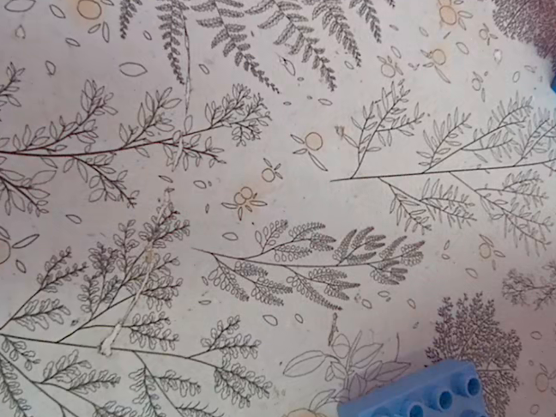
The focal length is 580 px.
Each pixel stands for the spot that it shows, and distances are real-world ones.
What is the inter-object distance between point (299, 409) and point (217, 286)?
0.197ft

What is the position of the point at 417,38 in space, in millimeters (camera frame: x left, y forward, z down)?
(-72, 291, -82)

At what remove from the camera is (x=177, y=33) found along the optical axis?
9.51 inches

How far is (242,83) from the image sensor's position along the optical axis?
0.822ft

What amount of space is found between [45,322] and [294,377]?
0.328ft

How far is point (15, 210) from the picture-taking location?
211 millimetres

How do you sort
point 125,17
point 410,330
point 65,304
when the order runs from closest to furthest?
point 65,304 < point 125,17 < point 410,330

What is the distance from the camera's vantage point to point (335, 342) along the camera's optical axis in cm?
25.3

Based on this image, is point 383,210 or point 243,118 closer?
point 243,118

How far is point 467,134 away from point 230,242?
0.14 m

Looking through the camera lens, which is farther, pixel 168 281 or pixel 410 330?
pixel 410 330

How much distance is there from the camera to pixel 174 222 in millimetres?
232

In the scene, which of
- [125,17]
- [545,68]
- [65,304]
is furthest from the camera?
[545,68]

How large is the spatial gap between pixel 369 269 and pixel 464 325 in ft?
0.20

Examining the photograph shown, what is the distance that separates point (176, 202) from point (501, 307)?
17.4 cm

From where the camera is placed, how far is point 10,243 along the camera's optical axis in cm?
20.9

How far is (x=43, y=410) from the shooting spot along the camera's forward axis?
206 mm

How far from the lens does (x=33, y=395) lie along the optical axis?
0.21 m

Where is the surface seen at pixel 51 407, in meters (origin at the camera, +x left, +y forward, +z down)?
(0.079, 0.207, 0.065)

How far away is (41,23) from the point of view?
22.1 cm

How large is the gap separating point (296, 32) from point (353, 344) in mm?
136

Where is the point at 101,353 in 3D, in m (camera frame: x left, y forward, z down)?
(0.064, 0.216, 0.050)

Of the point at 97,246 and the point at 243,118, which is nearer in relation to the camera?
the point at 97,246
